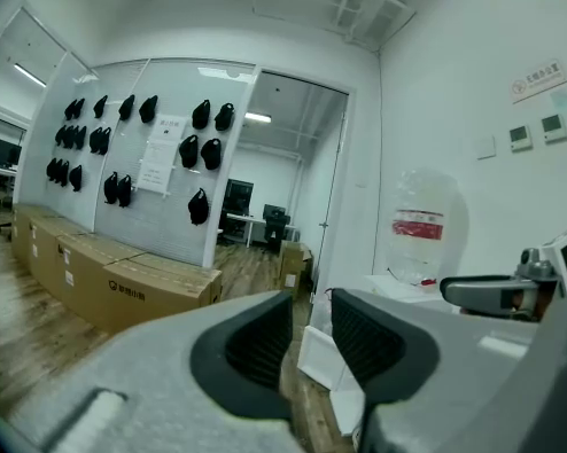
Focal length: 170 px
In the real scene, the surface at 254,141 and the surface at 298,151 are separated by 128 cm, point to point.
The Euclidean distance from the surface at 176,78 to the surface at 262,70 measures 84 cm.
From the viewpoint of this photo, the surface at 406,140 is 87 cm away.
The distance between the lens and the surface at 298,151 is 431 cm.
